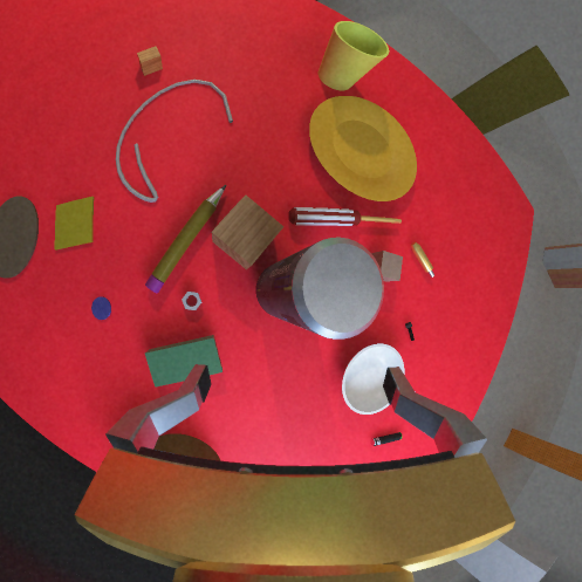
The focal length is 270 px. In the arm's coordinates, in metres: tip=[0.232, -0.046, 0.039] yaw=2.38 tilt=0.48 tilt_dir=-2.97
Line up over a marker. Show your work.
Marker: at (183, 241)
Going straight down, the gripper lands at: (260, 340)
Offset right in the image ≈ -0.073 m
Offset up in the image ≈ 0.091 m
Image right, in the arm's axes = (cos(yaw), sin(yaw)) = (cos(2.38), sin(2.38)) = (-0.724, 0.690)
Image up, in the arm's axes = (-sin(yaw), cos(yaw)) = (-0.690, -0.724)
Move = offset right * image right + offset up * image up = -0.073 * (-0.724, 0.690) + 0.091 * (-0.690, -0.724) = (-0.010, -0.116) m
New position = tip + move = (0.232, -0.046) + (-0.010, -0.116) = (0.222, -0.162) m
Length of the move = sqrt((-0.010)^2 + (-0.116)^2) = 0.116 m
Lined up already (within 0.02 m)? 0.116 >= 0.02, so no
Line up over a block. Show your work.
Block: at (183, 360)
Going straight down, the gripper lands at: (260, 340)
Offset right in the image ≈ -0.073 m
Offset up in the image ≈ -0.013 m
Image right, in the arm's axes = (cos(yaw), sin(yaw)) = (cos(2.38), sin(2.38)) = (-0.724, 0.690)
Image up, in the arm's axes = (-sin(yaw), cos(yaw)) = (-0.690, -0.724)
Move = offset right * image right + offset up * image up = -0.073 * (-0.724, 0.690) + (-0.013) * (-0.690, -0.724) = (0.062, -0.041) m
New position = tip + move = (0.232, -0.046) + (0.062, -0.041) = (0.294, -0.087) m
Length of the move = sqrt(0.062^2 + (-0.041)^2) = 0.074 m
Lined up already (within 0.02 m)? 0.074 >= 0.02, so no
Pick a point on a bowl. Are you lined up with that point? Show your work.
Bowl: at (369, 378)
Going straight down, the gripper lands at: (260, 340)
Offset right in the image ≈ 0.121 m
Offset up in the image ≈ -0.050 m
Image right, in the arm's axes = (cos(yaw), sin(yaw)) = (cos(2.38), sin(2.38)) = (-0.724, 0.690)
Image up, in the arm's axes = (-sin(yaw), cos(yaw)) = (-0.690, -0.724)
Move = offset right * image right + offset up * image up = 0.121 * (-0.724, 0.690) + (-0.050) * (-0.690, -0.724) = (-0.053, 0.120) m
New position = tip + move = (0.232, -0.046) + (-0.053, 0.120) = (0.179, 0.074) m
Length of the move = sqrt((-0.053)^2 + 0.120^2) = 0.131 m
Lined up (within 0.02 m)? 0.131 >= 0.02, so no
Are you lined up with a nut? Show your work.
Nut: at (185, 301)
Going straight down, the gripper lands at: (260, 340)
Offset right in the image ≈ -0.071 m
Offset up in the image ≈ 0.038 m
Image right, in the arm's axes = (cos(yaw), sin(yaw)) = (cos(2.38), sin(2.38)) = (-0.724, 0.690)
Image up, in the arm's axes = (-sin(yaw), cos(yaw)) = (-0.690, -0.724)
Move = offset right * image right + offset up * image up = -0.071 * (-0.724, 0.690) + 0.038 * (-0.690, -0.724) = (0.025, -0.077) m
New position = tip + move = (0.232, -0.046) + (0.025, -0.077) = (0.257, -0.123) m
Length of the move = sqrt(0.025^2 + (-0.077)^2) = 0.081 m
Lined up (within 0.02 m)? 0.081 >= 0.02, so no
